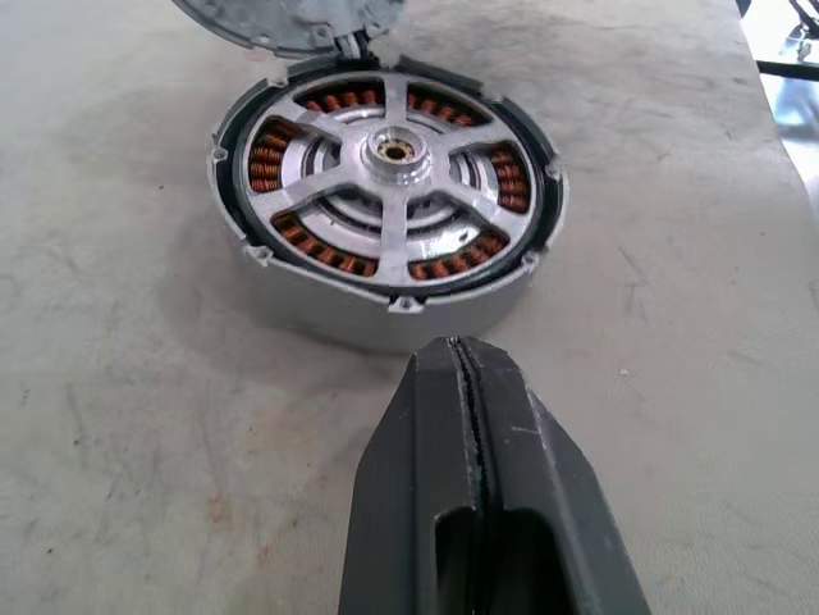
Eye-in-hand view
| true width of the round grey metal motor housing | 8.4 cm |
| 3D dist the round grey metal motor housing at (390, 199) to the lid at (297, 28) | 6.0 cm |
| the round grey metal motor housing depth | 12.5 cm |
